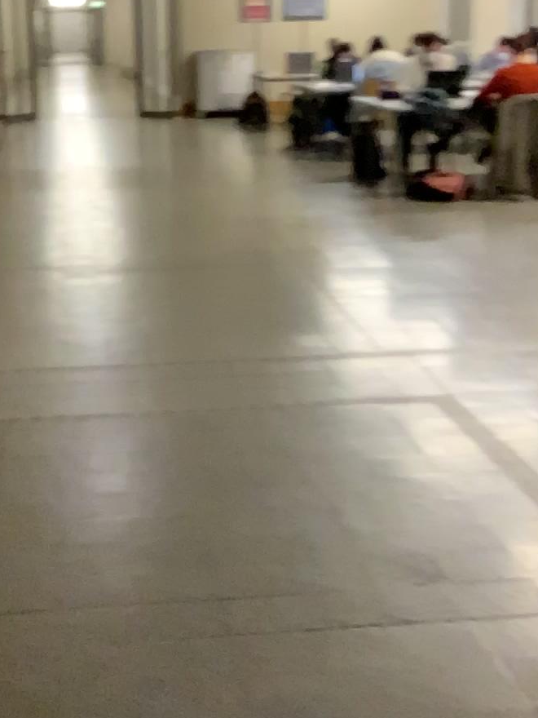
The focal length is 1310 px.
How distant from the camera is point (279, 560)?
350 centimetres

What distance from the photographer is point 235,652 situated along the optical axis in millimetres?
2991

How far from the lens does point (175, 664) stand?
293 cm

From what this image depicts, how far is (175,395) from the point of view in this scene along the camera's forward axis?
4949 mm

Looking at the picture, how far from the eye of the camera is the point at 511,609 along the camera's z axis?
10.5 feet

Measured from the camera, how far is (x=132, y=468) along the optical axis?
4.19 metres

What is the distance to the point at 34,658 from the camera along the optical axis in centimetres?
295

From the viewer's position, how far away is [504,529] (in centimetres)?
368

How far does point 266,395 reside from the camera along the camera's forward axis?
4955 mm
